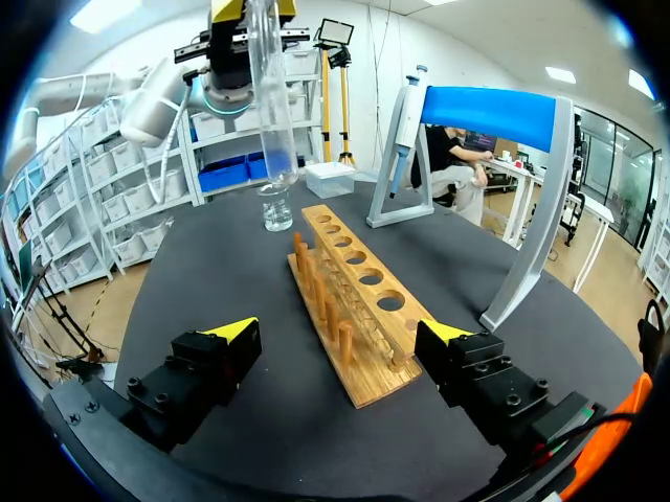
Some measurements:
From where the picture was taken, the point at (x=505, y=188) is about 287 cm away.
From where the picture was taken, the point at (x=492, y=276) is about 28 cm away.
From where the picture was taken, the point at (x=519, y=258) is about 17 cm away.
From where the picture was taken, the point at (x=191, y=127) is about 132 cm away.
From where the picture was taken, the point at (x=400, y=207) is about 50 cm away.
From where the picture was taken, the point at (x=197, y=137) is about 140 cm away.
